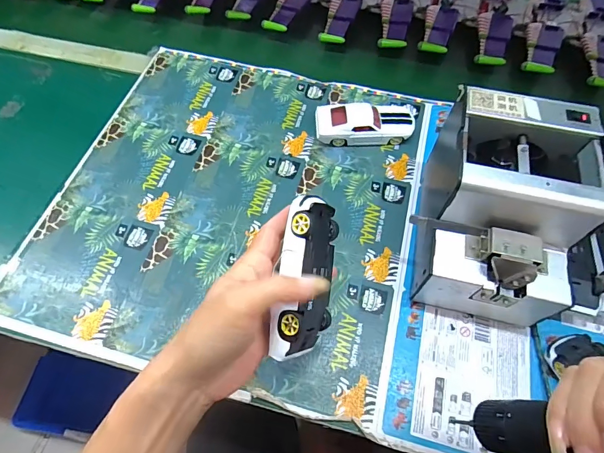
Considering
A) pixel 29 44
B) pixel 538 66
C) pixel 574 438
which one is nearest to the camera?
pixel 574 438

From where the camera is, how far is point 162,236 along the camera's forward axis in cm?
44.6

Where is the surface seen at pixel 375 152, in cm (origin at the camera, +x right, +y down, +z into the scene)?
(10.0, -10.0, 51.1)

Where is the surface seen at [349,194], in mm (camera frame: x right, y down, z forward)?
(60, -40, 477)

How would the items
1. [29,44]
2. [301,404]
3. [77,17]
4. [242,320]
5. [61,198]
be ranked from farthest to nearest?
[77,17], [29,44], [61,198], [301,404], [242,320]

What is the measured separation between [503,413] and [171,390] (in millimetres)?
217

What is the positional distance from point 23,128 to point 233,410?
1.647 feet

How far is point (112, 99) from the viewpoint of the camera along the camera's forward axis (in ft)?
1.804

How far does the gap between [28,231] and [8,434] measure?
1.042 meters

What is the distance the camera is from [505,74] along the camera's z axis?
2.090 feet

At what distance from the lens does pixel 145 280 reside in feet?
1.376

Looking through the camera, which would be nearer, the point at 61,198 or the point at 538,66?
the point at 61,198

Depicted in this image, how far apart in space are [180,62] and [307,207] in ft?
1.406

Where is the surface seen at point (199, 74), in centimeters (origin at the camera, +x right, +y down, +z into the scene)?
(-15.7, -23.3, 57.8)

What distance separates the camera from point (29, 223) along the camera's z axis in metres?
0.453

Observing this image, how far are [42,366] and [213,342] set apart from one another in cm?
101.9

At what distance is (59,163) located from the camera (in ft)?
1.615

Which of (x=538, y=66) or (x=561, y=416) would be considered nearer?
(x=561, y=416)

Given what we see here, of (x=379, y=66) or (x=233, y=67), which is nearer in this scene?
(x=233, y=67)

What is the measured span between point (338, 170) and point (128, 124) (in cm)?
30.3

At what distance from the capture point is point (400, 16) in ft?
2.013

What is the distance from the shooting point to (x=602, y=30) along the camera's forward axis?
63.5cm

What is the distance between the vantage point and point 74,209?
0.464 meters
